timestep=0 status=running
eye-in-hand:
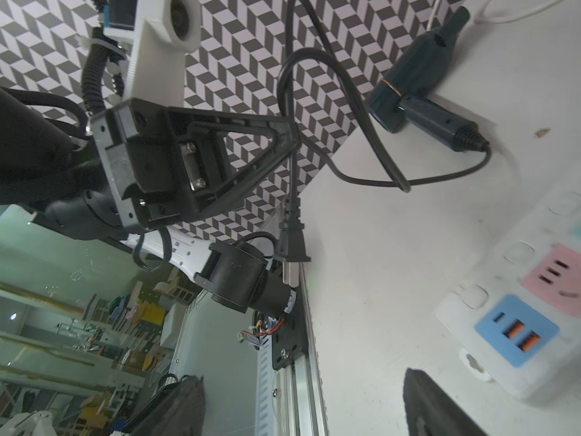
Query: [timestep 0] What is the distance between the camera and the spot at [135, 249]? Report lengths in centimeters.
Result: Approximately 29.6 cm
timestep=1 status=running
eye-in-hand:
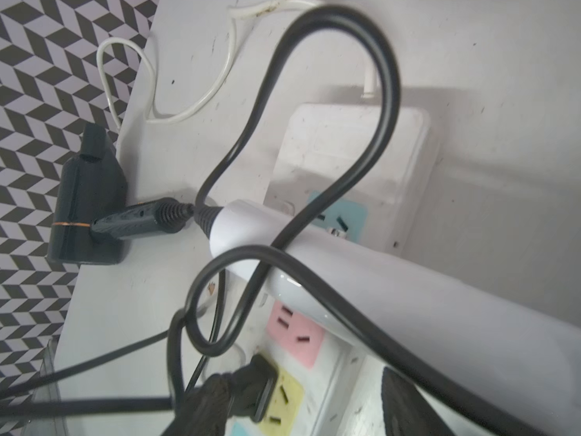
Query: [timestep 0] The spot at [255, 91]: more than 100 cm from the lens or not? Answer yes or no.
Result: No
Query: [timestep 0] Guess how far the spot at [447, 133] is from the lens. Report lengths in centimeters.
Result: Approximately 31.3 cm
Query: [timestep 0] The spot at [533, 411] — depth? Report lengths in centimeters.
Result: Approximately 16.3 cm
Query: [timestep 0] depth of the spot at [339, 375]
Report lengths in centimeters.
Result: Approximately 27.9 cm
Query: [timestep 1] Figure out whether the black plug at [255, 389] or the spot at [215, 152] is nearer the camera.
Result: The black plug at [255, 389]
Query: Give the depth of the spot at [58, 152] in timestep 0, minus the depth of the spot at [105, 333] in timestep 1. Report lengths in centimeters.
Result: -12.6 cm
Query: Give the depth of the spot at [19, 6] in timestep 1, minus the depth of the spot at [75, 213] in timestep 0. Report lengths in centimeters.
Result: 13.0 cm
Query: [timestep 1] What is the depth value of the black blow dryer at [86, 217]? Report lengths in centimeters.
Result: Approximately 28.6 cm
